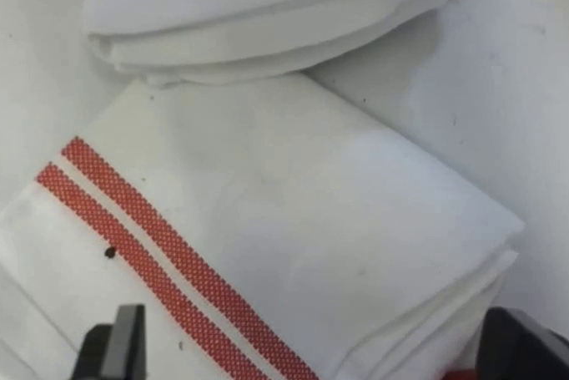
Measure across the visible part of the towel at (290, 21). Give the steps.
Real size ≈ 11.3 cm
Endpoints: (84, 21), (405, 21)
Size in the image = 405 − 84 = 321 px
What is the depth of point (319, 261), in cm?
23.7
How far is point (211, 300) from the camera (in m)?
0.242
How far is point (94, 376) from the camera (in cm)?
12.5
